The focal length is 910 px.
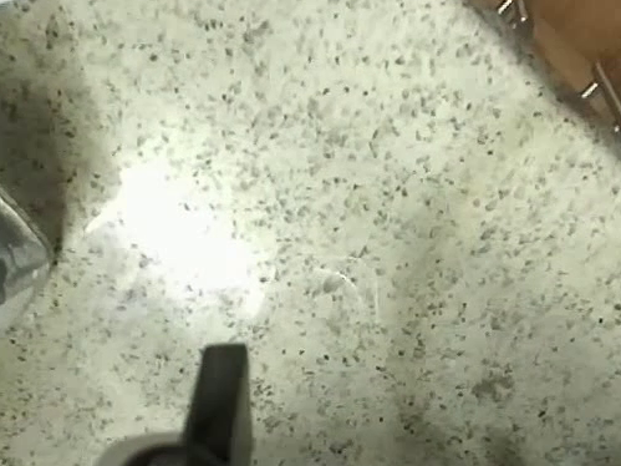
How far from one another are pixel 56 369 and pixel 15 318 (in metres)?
0.045

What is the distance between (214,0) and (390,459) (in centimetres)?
23.1

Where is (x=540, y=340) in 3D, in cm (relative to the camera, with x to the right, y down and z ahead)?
(10.5, 4.9, 41.1)

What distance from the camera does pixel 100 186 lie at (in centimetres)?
42.3

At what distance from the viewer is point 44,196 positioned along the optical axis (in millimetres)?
430

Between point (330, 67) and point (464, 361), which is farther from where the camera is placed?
point (464, 361)

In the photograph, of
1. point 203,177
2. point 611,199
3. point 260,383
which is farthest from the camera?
point 260,383

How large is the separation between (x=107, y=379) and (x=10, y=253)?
0.281ft

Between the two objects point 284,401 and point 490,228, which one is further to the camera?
point 284,401

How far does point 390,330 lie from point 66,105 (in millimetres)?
178

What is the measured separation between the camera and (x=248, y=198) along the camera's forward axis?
0.412 metres

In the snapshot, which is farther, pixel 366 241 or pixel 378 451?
pixel 378 451

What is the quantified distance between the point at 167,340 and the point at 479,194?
16.7 centimetres

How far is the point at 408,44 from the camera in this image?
37.7cm

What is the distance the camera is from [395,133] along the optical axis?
1.282 feet

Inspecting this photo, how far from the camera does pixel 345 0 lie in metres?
0.376

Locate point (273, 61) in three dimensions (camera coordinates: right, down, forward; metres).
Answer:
(-0.016, -0.072, 0.389)

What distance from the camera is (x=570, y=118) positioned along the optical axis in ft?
1.237

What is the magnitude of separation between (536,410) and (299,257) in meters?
0.133

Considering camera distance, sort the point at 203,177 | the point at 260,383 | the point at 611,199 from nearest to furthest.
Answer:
the point at 611,199 → the point at 203,177 → the point at 260,383

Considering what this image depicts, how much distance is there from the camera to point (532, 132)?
38.1 cm

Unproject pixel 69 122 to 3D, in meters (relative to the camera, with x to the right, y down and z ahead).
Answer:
(-0.108, -0.049, 0.415)

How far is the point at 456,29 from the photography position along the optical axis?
14.65 inches
